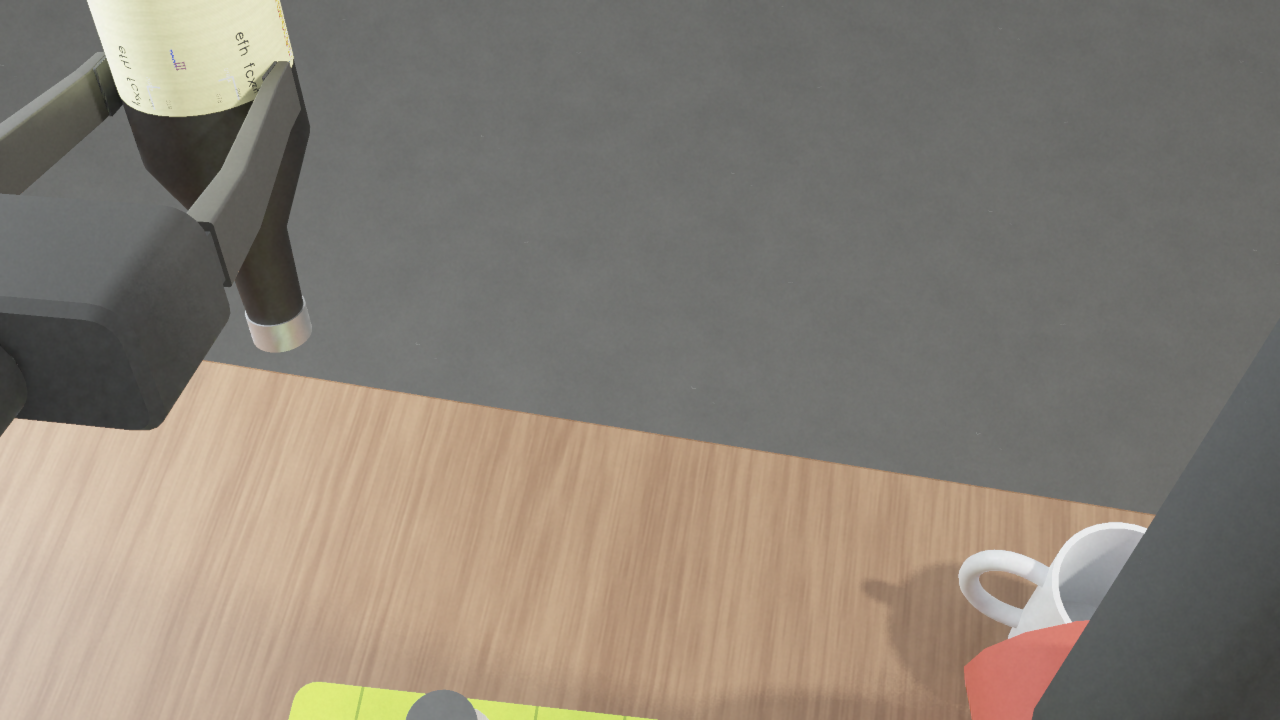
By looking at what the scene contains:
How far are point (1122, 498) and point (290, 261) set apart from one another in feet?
3.47

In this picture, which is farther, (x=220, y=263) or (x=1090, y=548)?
(x=1090, y=548)

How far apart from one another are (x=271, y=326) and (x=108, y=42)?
16.7 centimetres

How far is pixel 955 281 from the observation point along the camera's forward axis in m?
1.63

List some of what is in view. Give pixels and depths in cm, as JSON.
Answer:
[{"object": "bottle", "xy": [197, 119], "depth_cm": 59.9}]

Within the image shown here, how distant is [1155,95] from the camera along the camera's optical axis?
179.5cm

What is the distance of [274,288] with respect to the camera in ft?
2.26

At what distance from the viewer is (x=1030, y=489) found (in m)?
1.49

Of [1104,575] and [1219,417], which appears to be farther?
[1104,575]

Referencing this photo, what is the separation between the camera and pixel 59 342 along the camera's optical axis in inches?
18.40

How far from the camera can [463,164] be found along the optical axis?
171.2 cm

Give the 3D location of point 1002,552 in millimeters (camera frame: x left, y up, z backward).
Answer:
(-173, -92, -679)

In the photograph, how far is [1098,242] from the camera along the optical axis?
166.6 cm

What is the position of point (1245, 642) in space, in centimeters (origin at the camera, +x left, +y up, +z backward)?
(-15.8, -7.4, -37.3)

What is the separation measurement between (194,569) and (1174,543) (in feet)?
1.73

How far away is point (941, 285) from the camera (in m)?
1.63

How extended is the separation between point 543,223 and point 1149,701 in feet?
4.24

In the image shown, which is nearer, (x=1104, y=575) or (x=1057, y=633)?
(x=1057, y=633)
